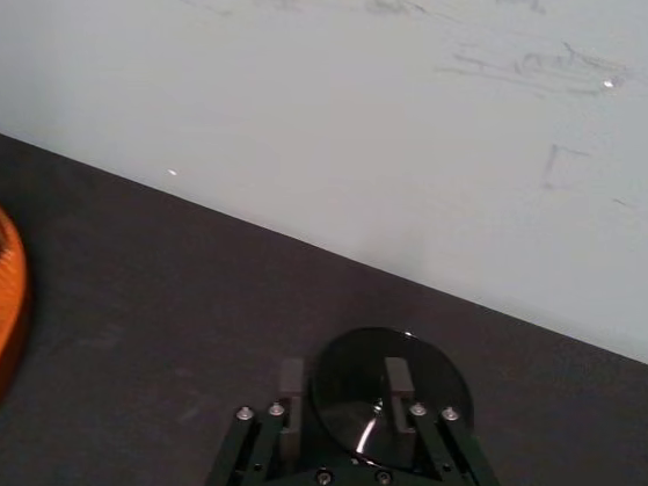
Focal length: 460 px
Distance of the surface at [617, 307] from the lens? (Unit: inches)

It's about 12.3 inches away.

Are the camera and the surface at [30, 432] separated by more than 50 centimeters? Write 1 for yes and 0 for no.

0

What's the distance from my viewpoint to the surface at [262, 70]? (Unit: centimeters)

The surface at [262, 70] sits about 30.6 centimeters away.

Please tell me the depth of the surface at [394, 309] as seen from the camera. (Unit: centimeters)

I'd say 32.1 centimeters.

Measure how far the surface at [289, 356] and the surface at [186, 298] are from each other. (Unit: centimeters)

It's about 7.9 centimeters.

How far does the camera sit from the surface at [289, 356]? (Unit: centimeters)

The surface at [289, 356] sits about 27.2 centimeters away.

